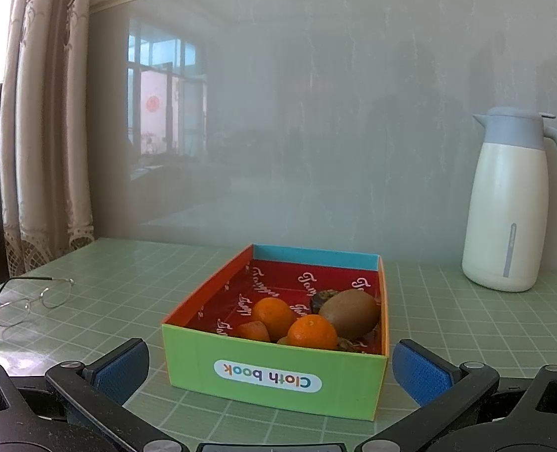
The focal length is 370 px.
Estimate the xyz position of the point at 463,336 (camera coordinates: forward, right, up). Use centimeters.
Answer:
(36.1, 20.4, -11.9)

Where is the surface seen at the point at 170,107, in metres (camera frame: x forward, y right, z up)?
(0.694, -0.211, 0.238)

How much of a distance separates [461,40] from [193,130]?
1.724ft

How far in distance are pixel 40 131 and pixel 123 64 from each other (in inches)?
8.95

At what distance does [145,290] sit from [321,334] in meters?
0.286

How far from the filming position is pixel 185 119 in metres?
0.691

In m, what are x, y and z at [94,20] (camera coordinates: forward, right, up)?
(0.703, -0.425, 0.493)

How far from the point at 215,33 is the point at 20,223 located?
550mm

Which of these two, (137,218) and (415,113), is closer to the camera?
(415,113)

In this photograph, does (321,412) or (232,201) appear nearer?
(321,412)

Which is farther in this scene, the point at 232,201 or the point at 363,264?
the point at 232,201

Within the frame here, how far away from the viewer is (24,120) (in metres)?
0.607

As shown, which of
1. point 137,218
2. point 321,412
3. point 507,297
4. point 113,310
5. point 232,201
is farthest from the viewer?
point 137,218

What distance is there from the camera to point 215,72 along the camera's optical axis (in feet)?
2.161

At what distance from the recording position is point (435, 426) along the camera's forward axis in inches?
2.53

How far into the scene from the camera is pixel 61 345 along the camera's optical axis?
1.043 feet

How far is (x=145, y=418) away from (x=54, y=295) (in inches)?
11.23

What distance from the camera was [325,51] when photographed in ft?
1.977

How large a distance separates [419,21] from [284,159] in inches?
14.02

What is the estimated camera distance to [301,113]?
0.636m

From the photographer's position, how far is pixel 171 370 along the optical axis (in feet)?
0.894

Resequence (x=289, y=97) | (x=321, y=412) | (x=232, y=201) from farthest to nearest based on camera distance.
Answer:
1. (x=232, y=201)
2. (x=289, y=97)
3. (x=321, y=412)

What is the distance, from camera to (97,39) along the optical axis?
70.8 cm
